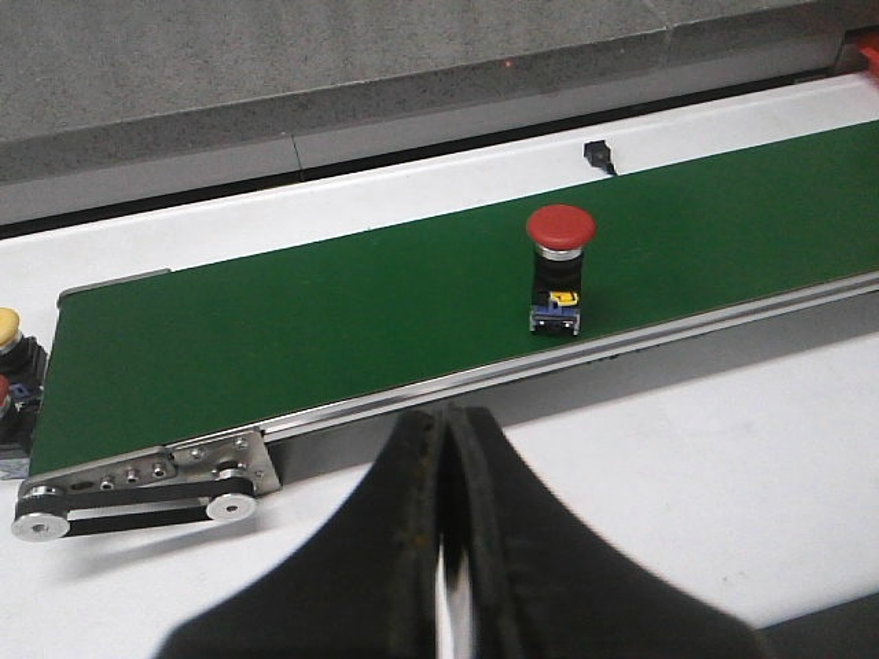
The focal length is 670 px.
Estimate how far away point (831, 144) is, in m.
0.532
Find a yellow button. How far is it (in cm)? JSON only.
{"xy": [10, 321], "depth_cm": 45.5}
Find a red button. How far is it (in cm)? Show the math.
Position in the image: (563, 227)
Opposite edges: (528, 227), (595, 227)
Apparent size = 595 − 528 = 67 px
Actual size ≈ 3.8 cm
Depth = focal length × actual size / apparent size = 670 × 3.8 / 67 = 38.0 cm
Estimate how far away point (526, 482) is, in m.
0.091
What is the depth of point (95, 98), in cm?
61.1
